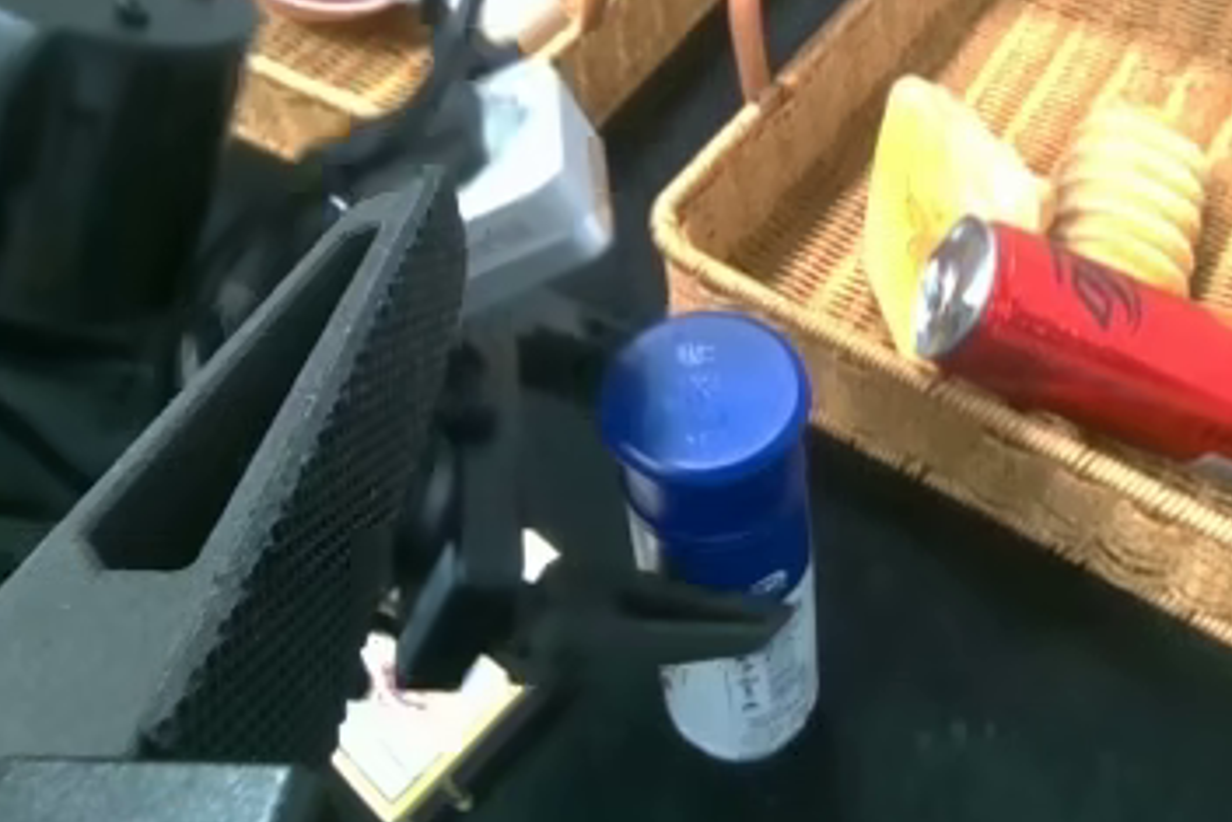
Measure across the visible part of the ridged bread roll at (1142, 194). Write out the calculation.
True size ≈ 6.4 cm
Edge pixels: (1066, 156), (1203, 225)
Size in pixels = √((1203 - 1066)² + (225 - 156)²) = 153 px
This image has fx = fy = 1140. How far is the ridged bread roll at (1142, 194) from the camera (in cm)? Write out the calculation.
Depth = focal length · true size / size in pixels = 1140 · 6.4 / 153 = 47.7 cm
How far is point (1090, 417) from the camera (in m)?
0.390
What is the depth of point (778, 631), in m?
0.303
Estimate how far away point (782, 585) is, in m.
0.297
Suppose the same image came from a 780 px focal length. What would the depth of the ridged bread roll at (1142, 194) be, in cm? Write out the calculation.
Depth = focal length · true size / size in pixels = 780 · 6.4 / 153 = 32.6 cm
